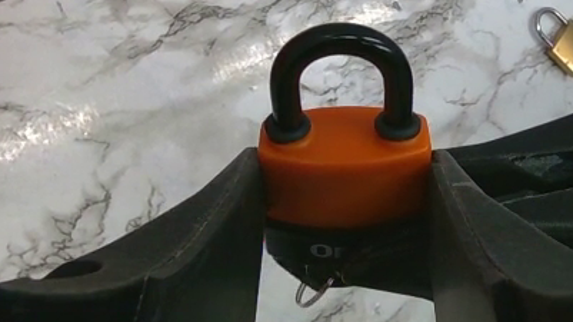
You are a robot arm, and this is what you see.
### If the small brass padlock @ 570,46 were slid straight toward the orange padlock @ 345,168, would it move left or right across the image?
left

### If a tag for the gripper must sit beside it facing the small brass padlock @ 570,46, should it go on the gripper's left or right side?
right

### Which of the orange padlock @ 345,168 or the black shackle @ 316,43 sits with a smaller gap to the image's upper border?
the black shackle

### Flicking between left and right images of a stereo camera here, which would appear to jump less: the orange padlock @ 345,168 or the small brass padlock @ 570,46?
the small brass padlock

